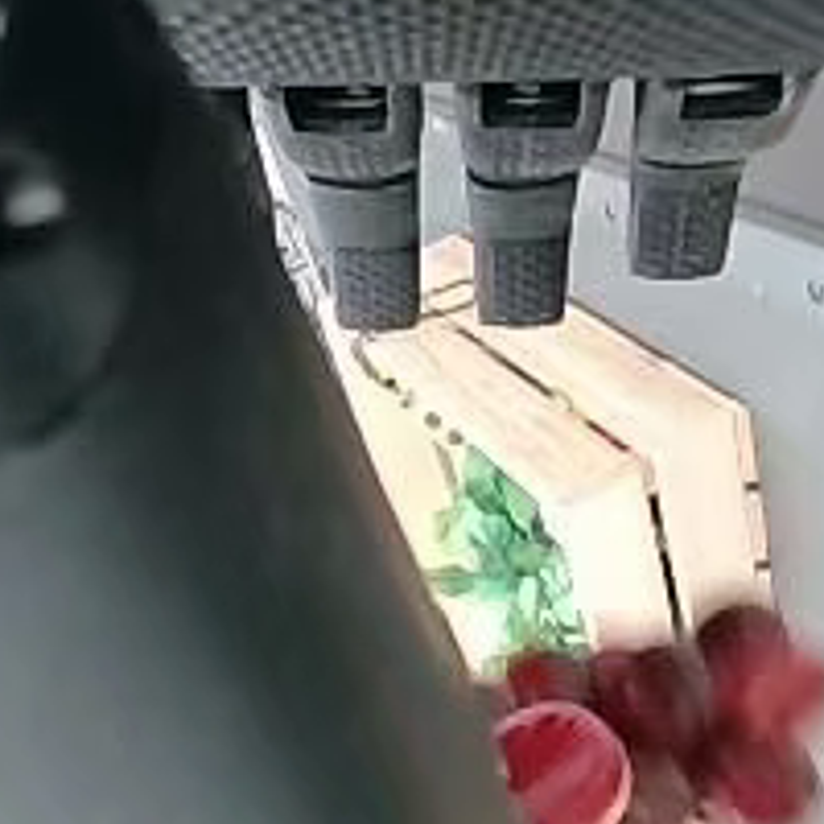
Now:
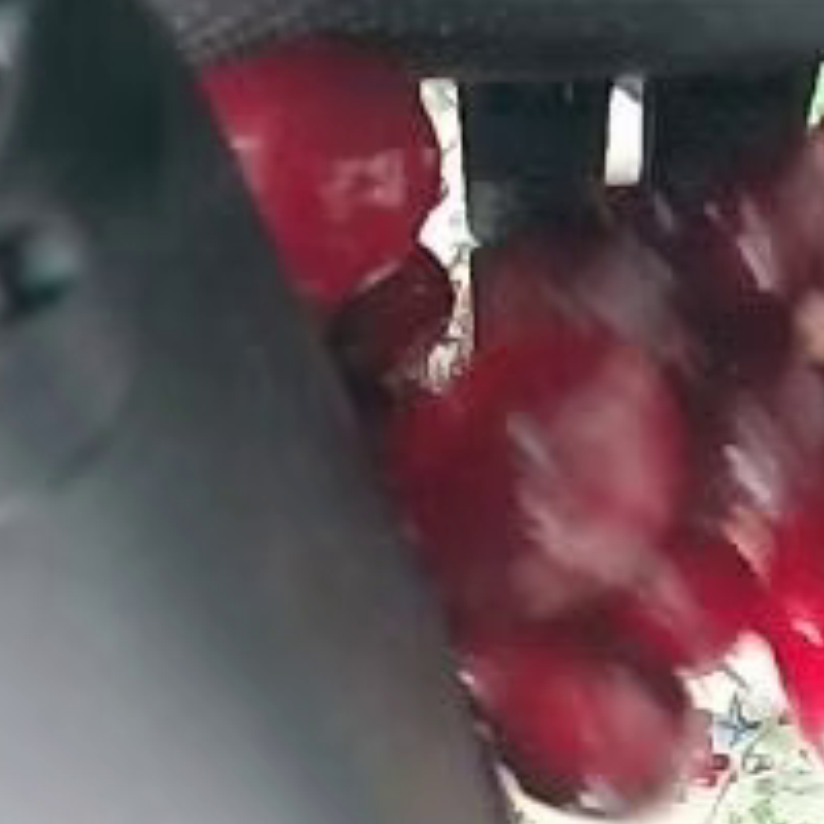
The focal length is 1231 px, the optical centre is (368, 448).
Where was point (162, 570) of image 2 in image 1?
moved
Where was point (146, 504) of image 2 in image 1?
moved
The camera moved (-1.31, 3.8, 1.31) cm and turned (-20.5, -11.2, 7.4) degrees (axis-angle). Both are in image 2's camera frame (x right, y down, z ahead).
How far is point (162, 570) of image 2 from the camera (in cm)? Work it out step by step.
Same point in image 1: it moved, so can't triangulate
Depth by eye ~ 6.1 cm
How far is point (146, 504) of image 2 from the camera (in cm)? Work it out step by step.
Same point in image 1: it moved, so can't triangulate
Depth by eye ~ 6.0 cm
